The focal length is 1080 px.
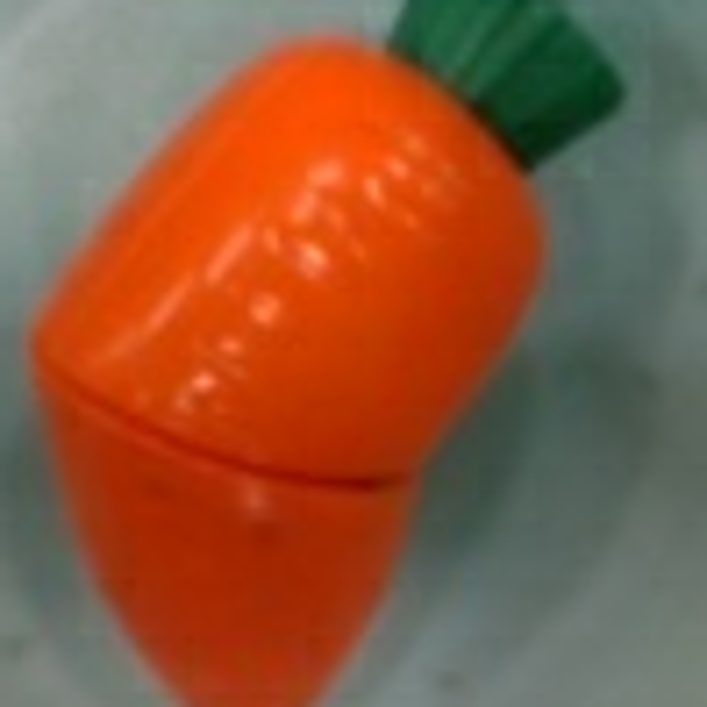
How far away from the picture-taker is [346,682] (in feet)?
0.390

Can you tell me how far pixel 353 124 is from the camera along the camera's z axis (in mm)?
81

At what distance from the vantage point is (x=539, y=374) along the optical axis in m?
0.117

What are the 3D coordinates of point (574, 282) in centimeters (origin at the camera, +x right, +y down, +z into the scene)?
(2.3, -0.8, 11.5)

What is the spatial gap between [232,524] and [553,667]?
49 mm

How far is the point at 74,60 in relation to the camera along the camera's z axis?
11.3 centimetres

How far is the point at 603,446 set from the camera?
116 mm

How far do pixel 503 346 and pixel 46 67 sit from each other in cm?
5.7

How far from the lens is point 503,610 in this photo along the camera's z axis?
0.118 metres

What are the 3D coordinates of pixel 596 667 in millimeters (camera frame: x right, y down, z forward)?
(26, 33, 113)

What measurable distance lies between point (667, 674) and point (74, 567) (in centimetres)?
6.4

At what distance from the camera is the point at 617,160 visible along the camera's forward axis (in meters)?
0.112

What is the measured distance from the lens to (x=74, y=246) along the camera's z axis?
0.370 feet

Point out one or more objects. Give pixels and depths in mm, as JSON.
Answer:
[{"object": "carrot", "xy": [289, 382], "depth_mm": 80}, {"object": "light-blue bowl", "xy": [674, 539], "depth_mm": 114}]

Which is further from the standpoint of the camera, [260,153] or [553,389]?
[553,389]

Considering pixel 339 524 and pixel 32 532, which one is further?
pixel 32 532

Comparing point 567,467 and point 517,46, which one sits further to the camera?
point 567,467

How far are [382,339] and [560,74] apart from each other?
0.027 m
